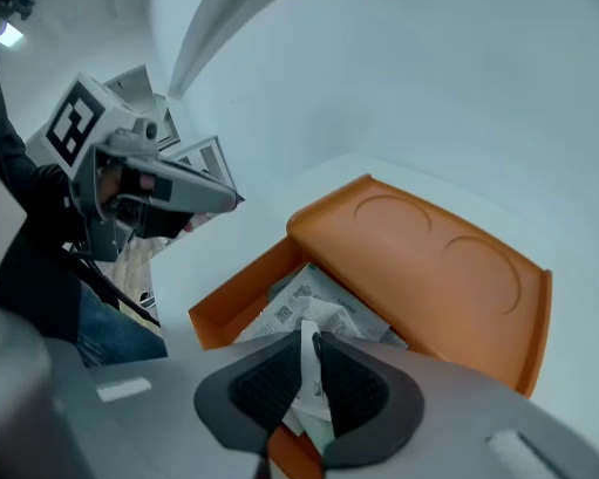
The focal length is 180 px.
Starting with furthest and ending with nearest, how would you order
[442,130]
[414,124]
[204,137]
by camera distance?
[204,137], [414,124], [442,130]

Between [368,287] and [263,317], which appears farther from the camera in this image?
[263,317]

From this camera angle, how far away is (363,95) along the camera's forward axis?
0.38 metres

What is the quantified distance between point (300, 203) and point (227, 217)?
151mm

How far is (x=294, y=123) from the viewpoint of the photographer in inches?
25.78

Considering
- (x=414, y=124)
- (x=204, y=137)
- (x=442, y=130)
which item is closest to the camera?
(x=442, y=130)

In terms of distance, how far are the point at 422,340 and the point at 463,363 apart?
0.107ft

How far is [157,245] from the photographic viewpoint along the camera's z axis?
1.80 m

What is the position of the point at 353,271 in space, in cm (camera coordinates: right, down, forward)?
(4.3, 2.5, 13.6)

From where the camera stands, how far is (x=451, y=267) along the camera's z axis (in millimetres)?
116

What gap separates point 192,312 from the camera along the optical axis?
0.15 m

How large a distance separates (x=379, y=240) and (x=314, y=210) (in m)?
0.07

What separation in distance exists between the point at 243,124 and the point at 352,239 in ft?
3.88

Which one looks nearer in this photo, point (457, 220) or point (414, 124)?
point (457, 220)

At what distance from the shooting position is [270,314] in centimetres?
15.7

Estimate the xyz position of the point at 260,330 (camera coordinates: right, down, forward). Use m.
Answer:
(-0.036, 0.082, 0.149)

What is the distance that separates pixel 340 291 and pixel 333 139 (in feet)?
1.85

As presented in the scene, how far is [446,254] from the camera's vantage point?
126mm

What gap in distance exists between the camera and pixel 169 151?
5.512 feet

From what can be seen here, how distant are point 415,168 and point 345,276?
1.394 ft

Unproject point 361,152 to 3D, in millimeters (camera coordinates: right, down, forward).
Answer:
(187, -271, 497)

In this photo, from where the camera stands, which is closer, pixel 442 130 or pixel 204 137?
pixel 442 130

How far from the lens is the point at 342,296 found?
15.7cm
